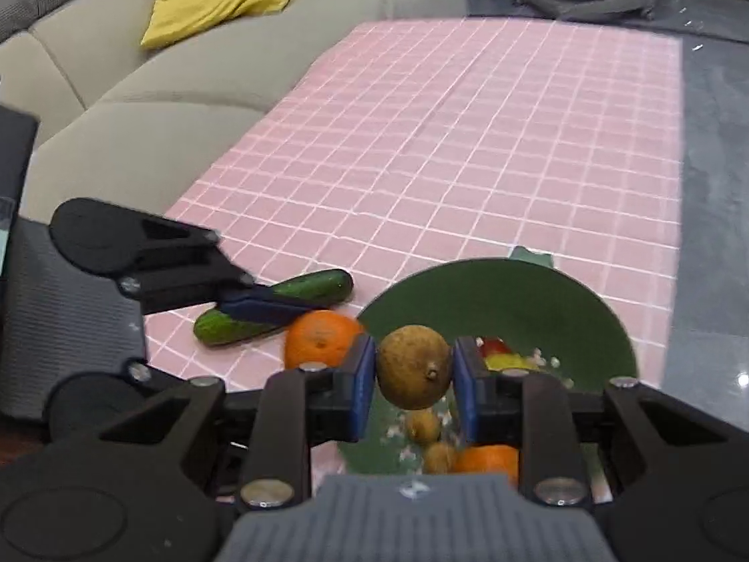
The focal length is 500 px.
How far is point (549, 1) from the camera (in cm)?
197.7
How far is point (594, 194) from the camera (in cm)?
53.1
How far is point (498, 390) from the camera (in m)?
0.099
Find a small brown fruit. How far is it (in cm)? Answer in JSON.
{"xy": [413, 354], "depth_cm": 12.3}
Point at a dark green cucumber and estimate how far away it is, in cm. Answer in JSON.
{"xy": [328, 288], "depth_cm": 45.2}
